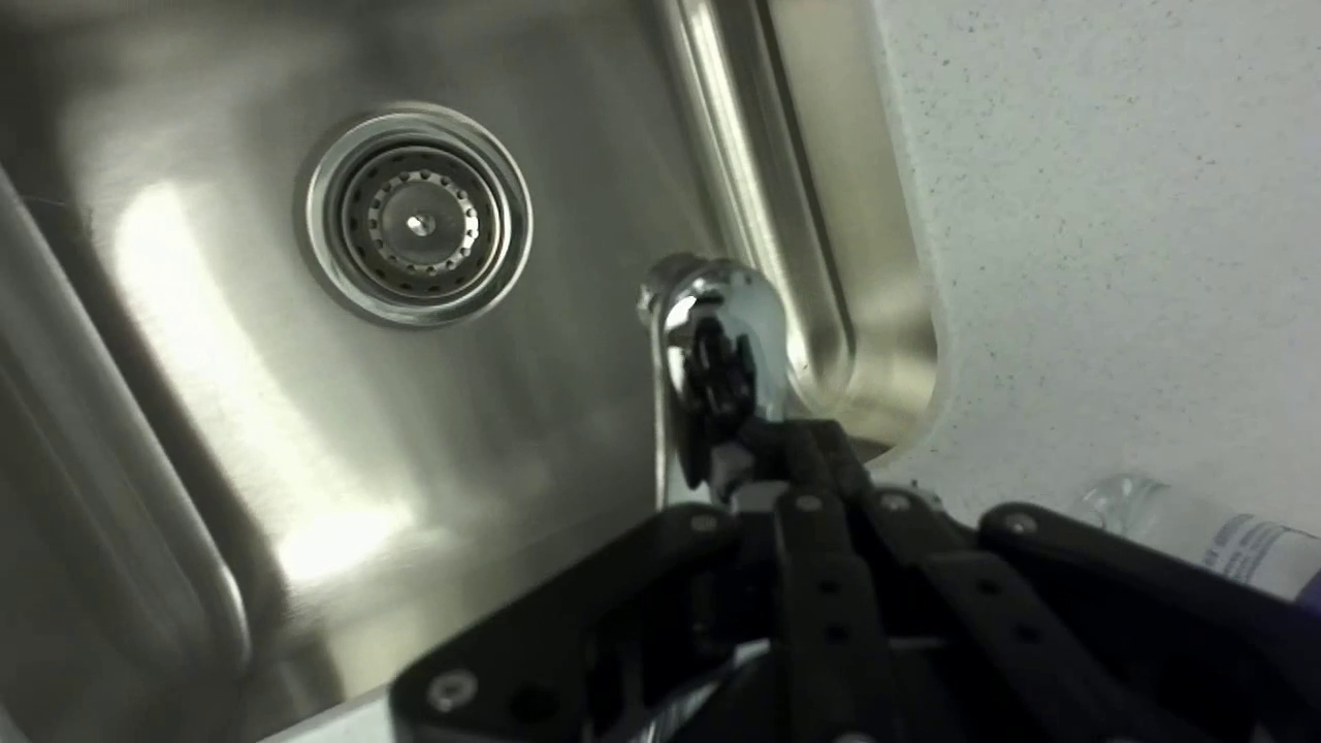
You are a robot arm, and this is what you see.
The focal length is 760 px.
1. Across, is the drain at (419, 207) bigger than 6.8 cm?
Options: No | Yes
Yes
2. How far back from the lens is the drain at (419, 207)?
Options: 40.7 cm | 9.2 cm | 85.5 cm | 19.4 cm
40.7 cm
